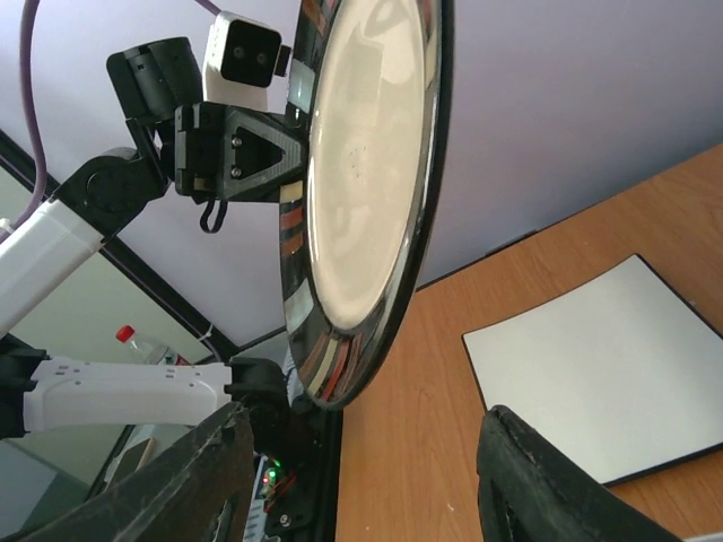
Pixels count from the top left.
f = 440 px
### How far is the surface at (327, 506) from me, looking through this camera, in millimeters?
493

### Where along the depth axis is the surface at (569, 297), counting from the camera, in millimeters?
491

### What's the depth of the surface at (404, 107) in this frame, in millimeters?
167

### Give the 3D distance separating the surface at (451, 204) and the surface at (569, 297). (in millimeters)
269

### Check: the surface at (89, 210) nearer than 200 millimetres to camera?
No.

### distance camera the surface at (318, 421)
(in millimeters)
593

